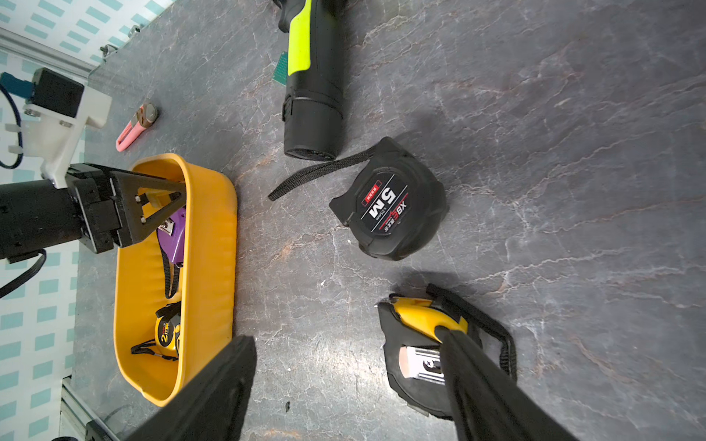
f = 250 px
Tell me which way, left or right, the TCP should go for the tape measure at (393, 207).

That's right.

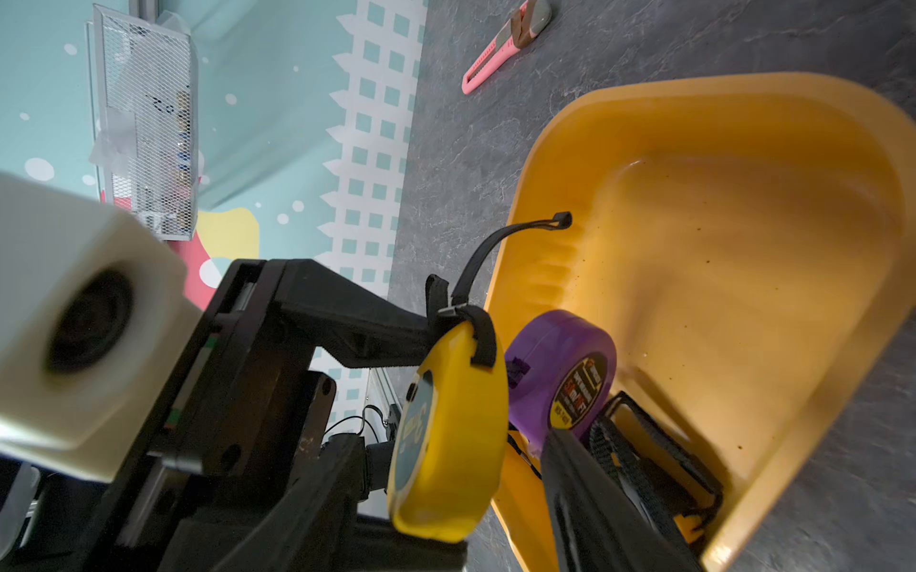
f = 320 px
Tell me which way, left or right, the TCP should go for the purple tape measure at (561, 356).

That's right.

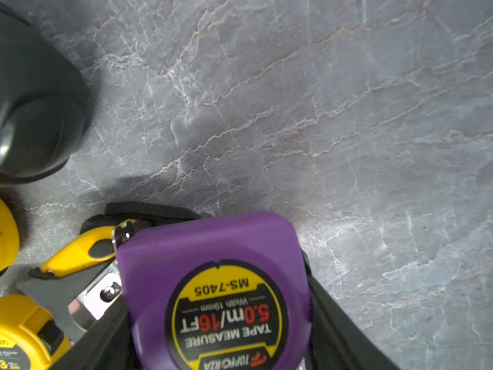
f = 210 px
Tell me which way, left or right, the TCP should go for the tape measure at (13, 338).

That's left.

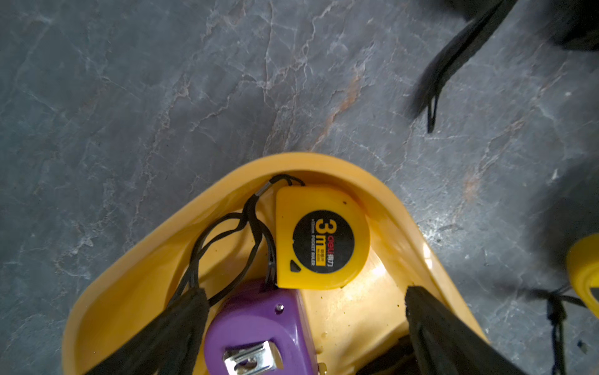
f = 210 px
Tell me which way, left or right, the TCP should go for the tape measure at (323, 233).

That's right.

